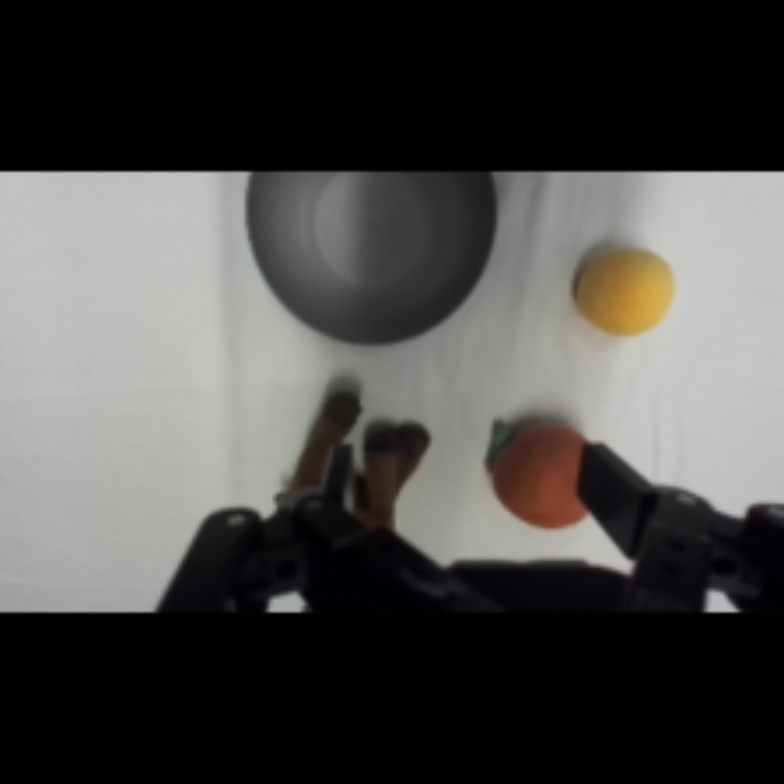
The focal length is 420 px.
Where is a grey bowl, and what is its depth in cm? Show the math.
Location: (362, 257)
Endpoints: (257, 257), (488, 257)
Apparent size = 488 − 257 = 231 px
Real size ≈ 18.9 cm
Depth = focal length × real size ÷ apparent size = 420 × 18.9 ÷ 231 = 34.4 cm
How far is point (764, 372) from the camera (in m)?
0.40
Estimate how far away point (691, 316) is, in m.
0.38
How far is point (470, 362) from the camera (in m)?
0.39
